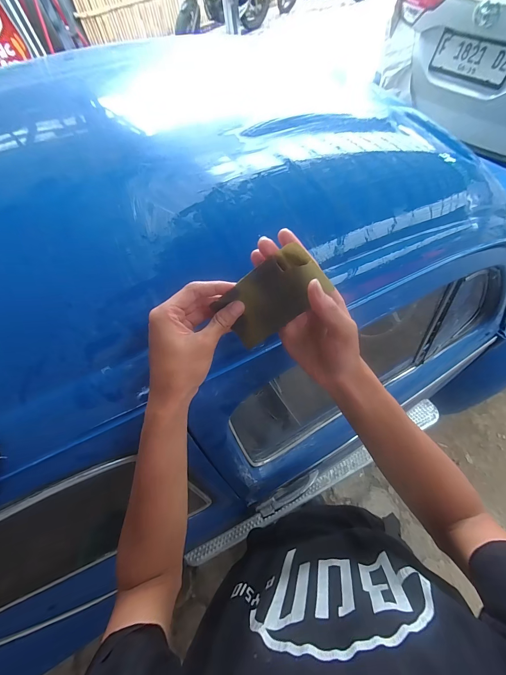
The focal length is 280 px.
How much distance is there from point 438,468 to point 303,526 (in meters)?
0.306

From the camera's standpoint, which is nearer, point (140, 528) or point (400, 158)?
point (140, 528)

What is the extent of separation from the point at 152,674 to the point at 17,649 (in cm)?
168.1

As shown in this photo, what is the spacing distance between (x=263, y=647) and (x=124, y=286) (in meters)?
0.368

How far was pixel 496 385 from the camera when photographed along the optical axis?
56.50 inches

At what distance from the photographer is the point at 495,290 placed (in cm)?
66.8

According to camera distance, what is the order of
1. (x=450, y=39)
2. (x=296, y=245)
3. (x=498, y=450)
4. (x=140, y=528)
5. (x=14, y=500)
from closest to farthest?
(x=296, y=245), (x=140, y=528), (x=14, y=500), (x=498, y=450), (x=450, y=39)

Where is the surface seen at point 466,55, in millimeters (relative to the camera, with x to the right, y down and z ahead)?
(1160, -1517, 1556)

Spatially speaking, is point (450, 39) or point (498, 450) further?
point (450, 39)

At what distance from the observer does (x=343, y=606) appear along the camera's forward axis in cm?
24.3

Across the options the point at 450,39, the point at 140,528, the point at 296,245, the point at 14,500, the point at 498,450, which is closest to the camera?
the point at 296,245

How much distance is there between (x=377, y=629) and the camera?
0.207 metres

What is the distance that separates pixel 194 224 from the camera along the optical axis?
0.361 metres

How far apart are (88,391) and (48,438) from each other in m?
0.062

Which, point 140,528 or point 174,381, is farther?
point 140,528

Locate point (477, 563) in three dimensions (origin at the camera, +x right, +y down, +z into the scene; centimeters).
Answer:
(20.9, 21.2, 23.7)

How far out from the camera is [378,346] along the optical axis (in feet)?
4.767

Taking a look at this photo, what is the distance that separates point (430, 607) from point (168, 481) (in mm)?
268

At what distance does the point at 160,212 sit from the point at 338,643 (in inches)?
18.26

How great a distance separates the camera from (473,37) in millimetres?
1497

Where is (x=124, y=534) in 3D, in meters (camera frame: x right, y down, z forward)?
(-0.140, 0.217, 0.296)

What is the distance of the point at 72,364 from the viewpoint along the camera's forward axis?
12.37 inches

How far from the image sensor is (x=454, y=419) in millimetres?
1464
